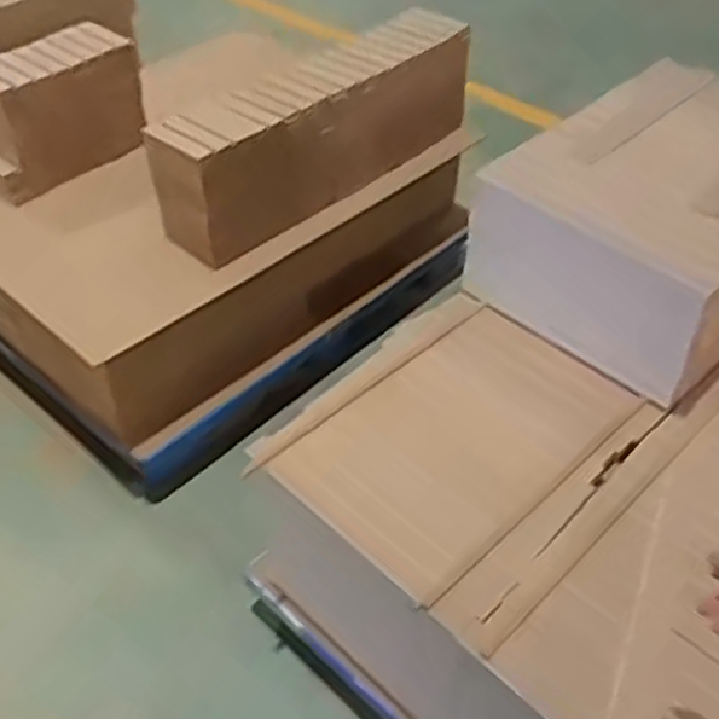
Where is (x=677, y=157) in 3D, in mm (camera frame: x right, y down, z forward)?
(507, -321, 1305)

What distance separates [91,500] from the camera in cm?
162.3

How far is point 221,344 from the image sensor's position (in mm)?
1799

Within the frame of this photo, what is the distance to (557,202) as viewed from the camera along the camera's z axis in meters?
1.25

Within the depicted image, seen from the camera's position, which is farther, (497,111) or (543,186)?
(497,111)

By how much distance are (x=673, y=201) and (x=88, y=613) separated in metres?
1.18

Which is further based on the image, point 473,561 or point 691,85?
point 691,85

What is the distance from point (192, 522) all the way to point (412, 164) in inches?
38.66

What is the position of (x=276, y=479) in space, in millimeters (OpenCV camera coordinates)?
(-122, 175, 1201)

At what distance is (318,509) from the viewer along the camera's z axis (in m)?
1.17

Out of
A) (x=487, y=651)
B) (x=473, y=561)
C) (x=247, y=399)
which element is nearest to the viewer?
(x=487, y=651)

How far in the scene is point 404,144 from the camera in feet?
6.28

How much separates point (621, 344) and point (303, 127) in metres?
0.78

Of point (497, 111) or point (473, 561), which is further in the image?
point (497, 111)

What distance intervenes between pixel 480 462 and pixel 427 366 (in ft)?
0.67

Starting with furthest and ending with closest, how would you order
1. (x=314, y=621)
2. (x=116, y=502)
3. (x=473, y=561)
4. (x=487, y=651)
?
(x=116, y=502), (x=314, y=621), (x=473, y=561), (x=487, y=651)

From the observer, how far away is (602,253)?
121.7cm

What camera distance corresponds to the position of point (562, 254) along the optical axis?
1.26 metres

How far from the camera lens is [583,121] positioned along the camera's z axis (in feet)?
4.46

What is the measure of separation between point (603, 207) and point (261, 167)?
2.276 feet

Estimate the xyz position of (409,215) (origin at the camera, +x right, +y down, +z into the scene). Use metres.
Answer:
(0.125, -0.360, 2.055)

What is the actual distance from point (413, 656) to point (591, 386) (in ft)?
1.74

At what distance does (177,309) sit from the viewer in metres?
1.69
